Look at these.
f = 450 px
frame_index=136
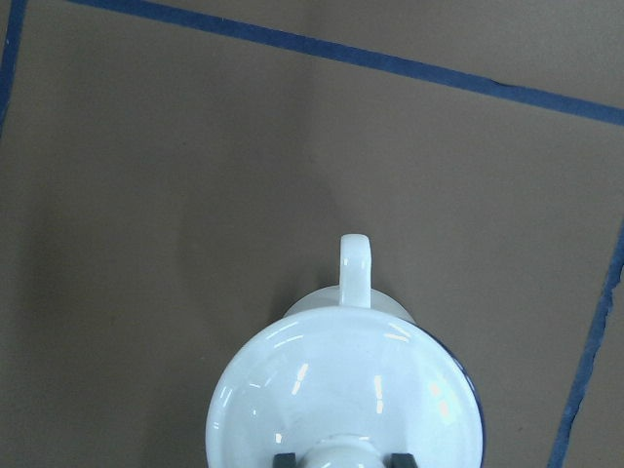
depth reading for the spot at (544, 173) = 27.4 cm
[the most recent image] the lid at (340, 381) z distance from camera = 17.3 cm
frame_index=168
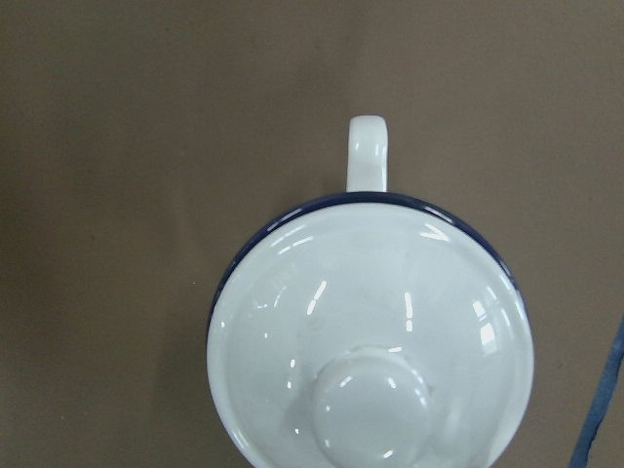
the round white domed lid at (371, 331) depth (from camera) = 12.6 cm
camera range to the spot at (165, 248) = 25.4 cm
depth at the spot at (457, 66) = 23.0 cm
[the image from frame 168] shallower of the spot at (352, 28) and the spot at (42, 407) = The spot at (352, 28)
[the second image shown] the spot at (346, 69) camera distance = 23.4 cm
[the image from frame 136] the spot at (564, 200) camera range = 27.5 cm
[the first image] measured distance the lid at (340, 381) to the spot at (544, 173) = 18.9 cm
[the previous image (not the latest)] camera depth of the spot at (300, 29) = 27.3 cm
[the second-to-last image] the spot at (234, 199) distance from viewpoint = 28.3 cm
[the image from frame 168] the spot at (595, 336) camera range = 24.5 cm
